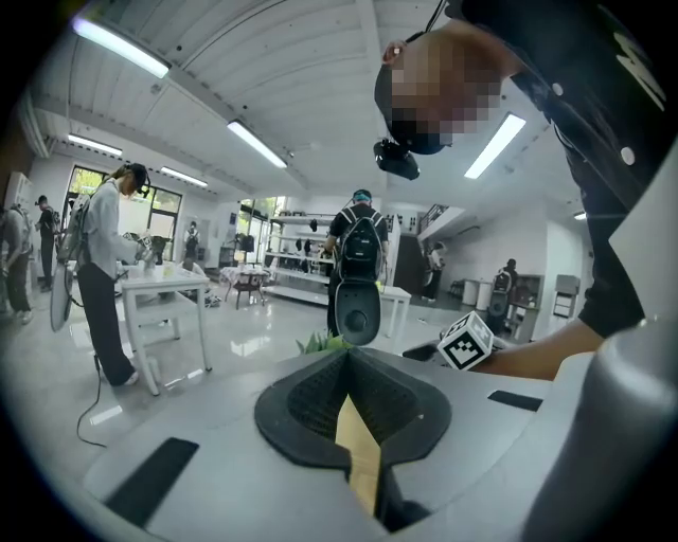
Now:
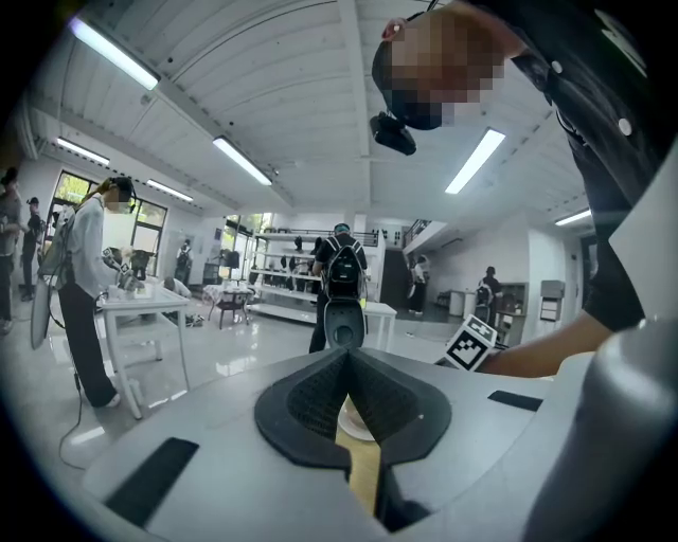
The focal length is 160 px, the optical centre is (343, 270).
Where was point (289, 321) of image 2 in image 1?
[303, 302]
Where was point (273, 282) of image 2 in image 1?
[288, 264]
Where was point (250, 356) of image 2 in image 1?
[265, 336]
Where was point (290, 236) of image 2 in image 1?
[305, 219]
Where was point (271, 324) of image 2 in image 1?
[286, 305]
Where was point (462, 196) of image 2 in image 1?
[481, 181]
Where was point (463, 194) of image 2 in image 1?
[482, 179]
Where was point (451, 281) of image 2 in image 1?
[466, 269]
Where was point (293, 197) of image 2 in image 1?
[308, 180]
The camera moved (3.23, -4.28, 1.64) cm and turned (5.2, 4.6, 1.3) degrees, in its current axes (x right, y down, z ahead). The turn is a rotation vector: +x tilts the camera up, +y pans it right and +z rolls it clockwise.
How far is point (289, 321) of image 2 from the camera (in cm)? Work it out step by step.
In image 1: (303, 302)
Lens distortion: small
Corrected for the turn = (303, 302) rotated by (-5.2, -4.6, -1.3) degrees = (289, 320)
Parallax in y = 320 - 321 = -1 px, too small to triangulate
Depth: about 322.0 cm
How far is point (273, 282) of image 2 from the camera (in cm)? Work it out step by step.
In image 1: (288, 264)
Lens distortion: small
Corrected for the turn = (288, 264) rotated by (-5.2, -4.6, -1.3) degrees = (273, 280)
Parallax in y = 280 - 282 = -2 px, too small to triangulate
Depth: about 395.5 cm
